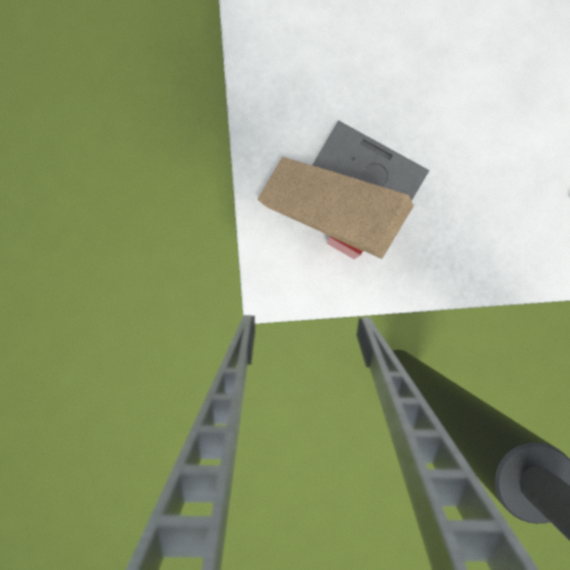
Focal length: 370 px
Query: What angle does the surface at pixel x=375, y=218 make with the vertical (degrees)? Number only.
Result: 56
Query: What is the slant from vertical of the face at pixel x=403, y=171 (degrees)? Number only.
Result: 90
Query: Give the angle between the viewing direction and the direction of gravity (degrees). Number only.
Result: 4
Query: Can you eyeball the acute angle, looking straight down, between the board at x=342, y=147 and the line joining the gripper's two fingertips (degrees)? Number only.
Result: 29
